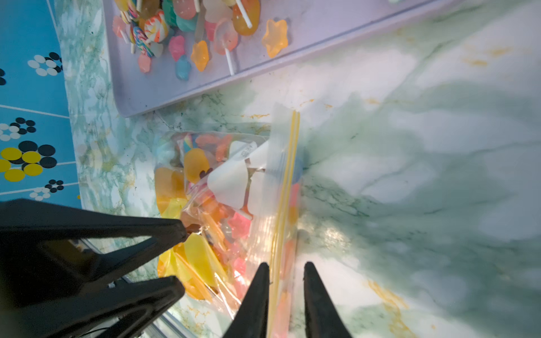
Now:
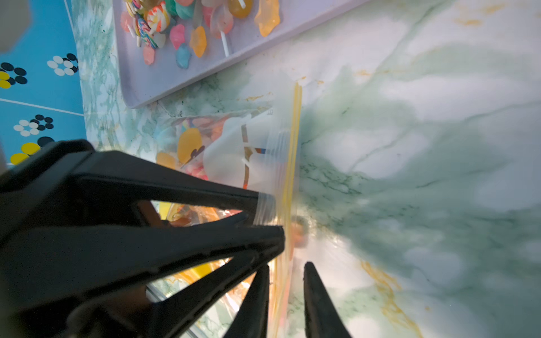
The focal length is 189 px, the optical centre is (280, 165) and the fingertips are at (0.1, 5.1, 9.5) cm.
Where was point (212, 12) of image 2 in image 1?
[215, 27]
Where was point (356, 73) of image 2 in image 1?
[365, 101]
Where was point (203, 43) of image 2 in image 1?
[205, 57]
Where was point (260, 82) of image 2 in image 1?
[266, 100]
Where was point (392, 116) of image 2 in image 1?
[401, 144]
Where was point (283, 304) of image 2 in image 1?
[284, 322]
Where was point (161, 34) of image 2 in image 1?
[158, 44]
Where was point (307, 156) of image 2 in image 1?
[315, 177]
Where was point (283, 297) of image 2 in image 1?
[284, 316]
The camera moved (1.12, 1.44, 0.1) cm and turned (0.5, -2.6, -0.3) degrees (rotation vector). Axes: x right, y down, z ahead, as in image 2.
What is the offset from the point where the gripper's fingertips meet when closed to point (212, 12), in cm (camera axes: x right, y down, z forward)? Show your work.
Match in image 1: (215, 27)
Lens distortion: small
Without the rotation = (215, 27) rotated by (-0.5, 2.6, 0.3) degrees = (226, 31)
Disparity in y = 31 - 12 = 19 px
Pixels from centre = 31 - 165 = -134 px
Depth = (focal length · move down - pixels from centre · move ahead) / disparity = (189 · 1.44 - (-134) · 0.1) / 19 = (272.16 - (-13.4)) / 19 = 285.56 / 19 = 15.0 cm
Right of the camera ≈ -5.5 cm
Down from the camera ≈ -11.4 cm
Offset = (right, down, depth) - fingertips = (-5.5, -11.4, 15.0) - (0.1, 5.1, 9.5) = (-5.6, -16.5, 5.5) cm
Would closing now pinch that exact spot? no
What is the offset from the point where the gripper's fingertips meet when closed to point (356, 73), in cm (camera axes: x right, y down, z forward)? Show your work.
Match in image 1: (365, 101)
Lens distortion: small
Without the rotation = (365, 101) rotated by (-0.5, 2.6, 0.3) degrees = (376, 102)
Disparity in y = 102 - 73 = 29 px
Pixels from centre = 102 - 165 = -63 px
Depth = (focal length · move down - pixels from centre · move ahead) / disparity = (189 · 1.44 - (-63) · 0.1) / 29 = (272.16 - (-6.3)) / 29 = 278.46 / 29 = 9.6 cm
Right of the camera ≈ 3.8 cm
Down from the camera ≈ -4.3 cm
Offset = (right, down, depth) - fingertips = (3.8, -4.3, 9.6) - (0.1, 5.1, 9.5) = (3.7, -9.4, 0.1) cm
Would closing now pinch that exact spot? no
